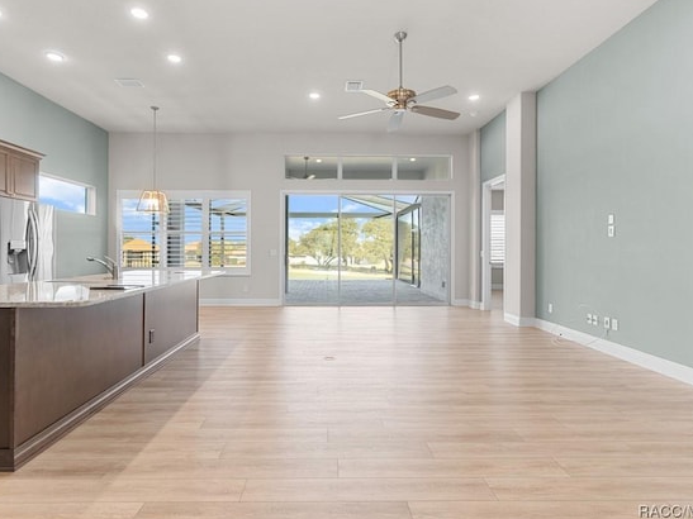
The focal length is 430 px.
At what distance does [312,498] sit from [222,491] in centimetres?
39

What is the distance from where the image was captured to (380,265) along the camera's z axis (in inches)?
332

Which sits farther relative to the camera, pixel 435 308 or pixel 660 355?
pixel 435 308

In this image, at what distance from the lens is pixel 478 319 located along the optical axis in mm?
6697

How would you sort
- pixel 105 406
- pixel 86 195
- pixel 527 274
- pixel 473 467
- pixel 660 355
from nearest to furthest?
1. pixel 473 467
2. pixel 105 406
3. pixel 660 355
4. pixel 527 274
5. pixel 86 195

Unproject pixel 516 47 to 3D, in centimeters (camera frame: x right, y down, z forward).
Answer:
(184, -231, 472)

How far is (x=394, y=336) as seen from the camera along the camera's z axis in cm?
533

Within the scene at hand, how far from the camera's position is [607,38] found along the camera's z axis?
4525 millimetres

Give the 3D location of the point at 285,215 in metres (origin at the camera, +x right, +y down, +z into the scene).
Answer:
(-1.19, -0.85, 8.22)

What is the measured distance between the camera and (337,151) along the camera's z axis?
26.5ft

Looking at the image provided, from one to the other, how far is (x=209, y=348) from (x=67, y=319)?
221 centimetres

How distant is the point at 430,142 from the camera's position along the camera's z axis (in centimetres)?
828

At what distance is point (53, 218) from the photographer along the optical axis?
560cm

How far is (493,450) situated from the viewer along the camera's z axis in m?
2.28

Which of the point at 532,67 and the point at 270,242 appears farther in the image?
the point at 270,242

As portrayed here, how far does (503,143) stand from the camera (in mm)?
6964

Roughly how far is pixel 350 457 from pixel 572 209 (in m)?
4.34

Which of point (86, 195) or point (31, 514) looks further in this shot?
point (86, 195)

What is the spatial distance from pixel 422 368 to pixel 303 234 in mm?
4918

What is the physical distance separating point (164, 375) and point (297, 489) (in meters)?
2.12

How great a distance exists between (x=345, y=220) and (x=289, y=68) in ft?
11.7

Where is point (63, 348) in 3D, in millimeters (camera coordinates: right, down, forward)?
(-1624, 513, 2381)

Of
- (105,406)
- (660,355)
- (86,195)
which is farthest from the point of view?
(86,195)
